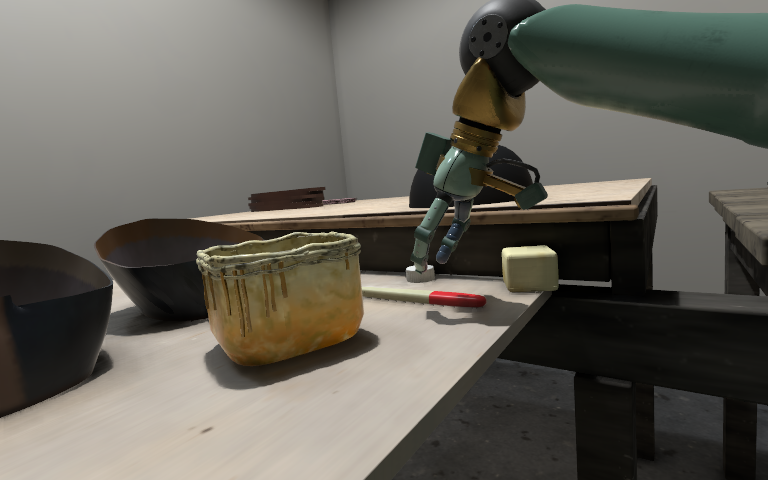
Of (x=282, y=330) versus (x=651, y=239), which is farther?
(x=651, y=239)

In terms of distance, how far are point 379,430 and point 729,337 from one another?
30.7 cm

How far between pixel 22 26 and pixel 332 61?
1.265m

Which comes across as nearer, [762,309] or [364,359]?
[364,359]

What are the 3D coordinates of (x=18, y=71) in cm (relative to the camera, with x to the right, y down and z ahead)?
(-95.1, -43.8, 107.4)

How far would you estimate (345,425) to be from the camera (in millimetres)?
188

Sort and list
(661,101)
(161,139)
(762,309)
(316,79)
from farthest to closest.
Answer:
(316,79), (161,139), (762,309), (661,101)

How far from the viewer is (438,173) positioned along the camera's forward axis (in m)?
0.317

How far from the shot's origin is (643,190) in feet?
1.863

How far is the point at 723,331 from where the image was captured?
324mm

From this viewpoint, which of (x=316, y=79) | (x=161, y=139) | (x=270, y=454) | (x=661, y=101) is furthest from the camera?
(x=316, y=79)

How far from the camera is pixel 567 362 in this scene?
0.399m

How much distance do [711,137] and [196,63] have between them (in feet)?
5.749

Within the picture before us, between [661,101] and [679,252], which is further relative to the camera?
[679,252]

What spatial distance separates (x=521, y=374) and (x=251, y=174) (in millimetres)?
1266

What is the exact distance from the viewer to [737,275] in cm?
79.9

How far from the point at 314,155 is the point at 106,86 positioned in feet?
2.923

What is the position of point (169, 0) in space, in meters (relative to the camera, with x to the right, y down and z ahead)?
(-0.728, -0.813, 1.402)

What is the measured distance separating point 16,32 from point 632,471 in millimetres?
1560

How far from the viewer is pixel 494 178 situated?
1.021 ft

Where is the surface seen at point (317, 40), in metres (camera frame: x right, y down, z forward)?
(-0.322, -0.965, 1.998)

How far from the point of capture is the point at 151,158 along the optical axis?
135.0 cm

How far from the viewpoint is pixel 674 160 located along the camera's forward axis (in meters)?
1.379
